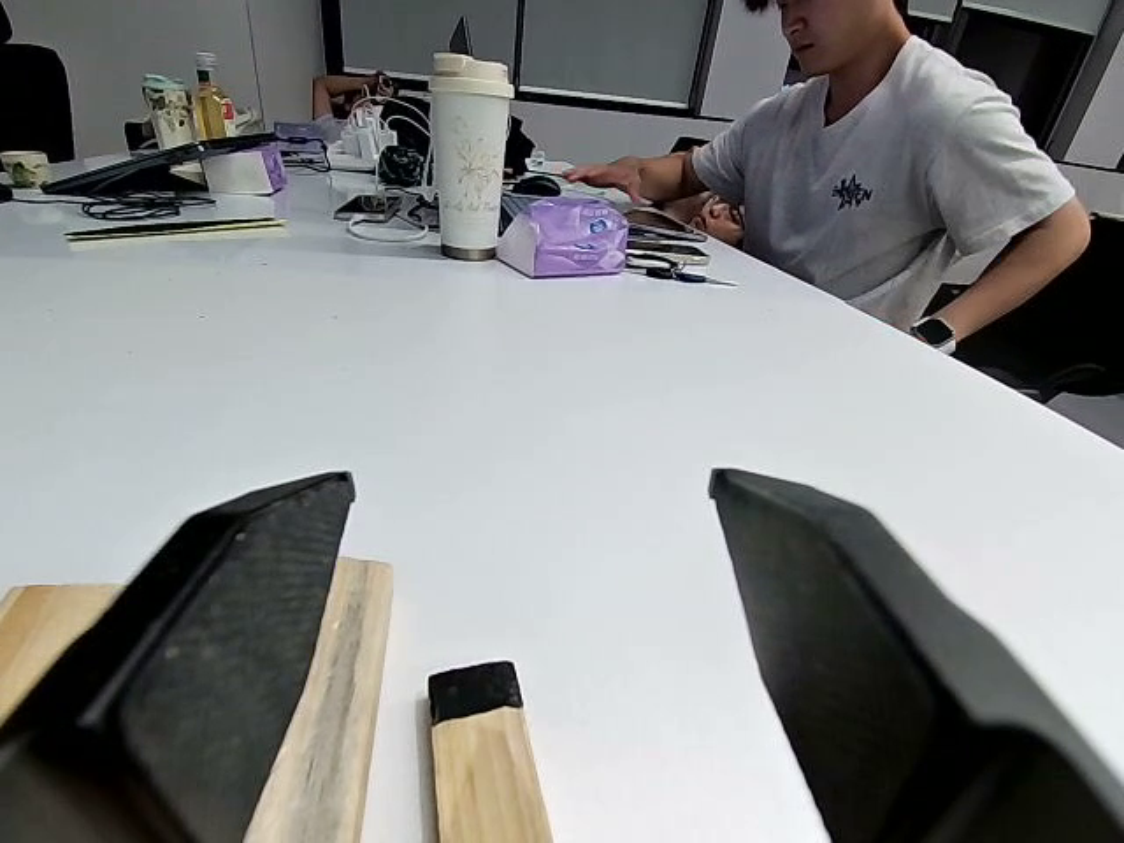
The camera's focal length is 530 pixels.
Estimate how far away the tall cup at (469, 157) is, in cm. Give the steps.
Physical span ≈ 6.7 cm
Endpoints: (436, 154), (503, 162)
Span in the image = √((503 − 436)² + (162 − 154)²) = 67 px
Depth = focal length × physical span ÷ span in the image = 530 × 6.7 ÷ 67 = 53.0 cm
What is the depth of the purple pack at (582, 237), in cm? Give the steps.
Physical span ≈ 13.1 cm
Endpoints: (503, 237), (626, 237)
Span in the image = 626 − 503 = 123 px
Depth = focal length × physical span ÷ span in the image = 530 × 13.1 ÷ 123 = 56.4 cm
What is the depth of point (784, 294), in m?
0.620
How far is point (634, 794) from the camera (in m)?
0.138
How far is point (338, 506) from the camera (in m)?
0.096
